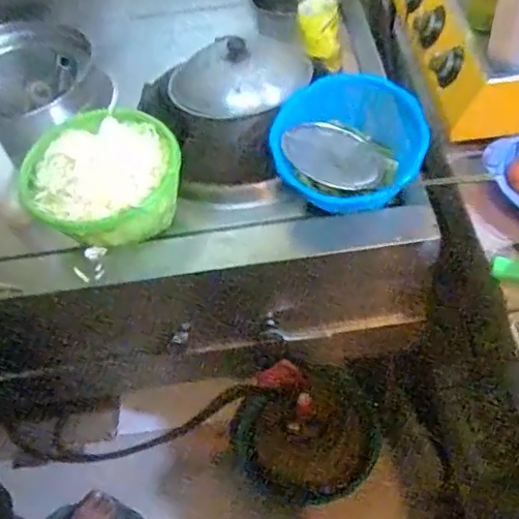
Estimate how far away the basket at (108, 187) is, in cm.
88.1
